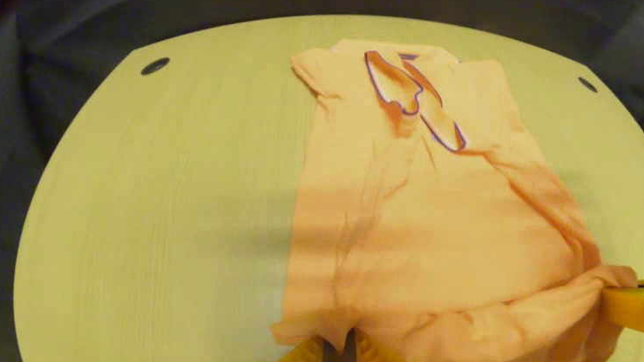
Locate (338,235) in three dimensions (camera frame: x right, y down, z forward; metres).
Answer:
(0.012, 0.045, 0.198)

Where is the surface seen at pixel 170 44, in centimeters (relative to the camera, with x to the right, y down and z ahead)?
(-31.1, -33.1, 44.8)

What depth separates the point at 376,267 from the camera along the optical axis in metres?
0.18

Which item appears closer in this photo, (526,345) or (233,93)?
(526,345)

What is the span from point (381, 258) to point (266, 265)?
84mm

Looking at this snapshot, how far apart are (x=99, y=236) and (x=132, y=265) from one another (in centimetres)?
6.8

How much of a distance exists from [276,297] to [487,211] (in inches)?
7.21

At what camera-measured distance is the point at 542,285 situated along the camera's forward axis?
15.6 cm

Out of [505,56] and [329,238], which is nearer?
[329,238]

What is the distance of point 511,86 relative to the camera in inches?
12.59

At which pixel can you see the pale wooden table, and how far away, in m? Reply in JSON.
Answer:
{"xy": [153, 244], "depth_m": 0.206}

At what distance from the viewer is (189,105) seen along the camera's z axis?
324 mm

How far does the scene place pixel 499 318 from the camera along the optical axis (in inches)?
5.63

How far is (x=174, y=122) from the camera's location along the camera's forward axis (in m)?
0.31

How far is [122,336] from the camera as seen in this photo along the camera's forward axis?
6.10 inches

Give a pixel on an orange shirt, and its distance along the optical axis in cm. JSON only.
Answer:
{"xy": [423, 227], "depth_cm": 19.6}

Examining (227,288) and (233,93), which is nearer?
(227,288)

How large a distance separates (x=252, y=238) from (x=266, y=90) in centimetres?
21.3

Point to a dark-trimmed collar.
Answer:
[410, 92]

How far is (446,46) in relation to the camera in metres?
0.39
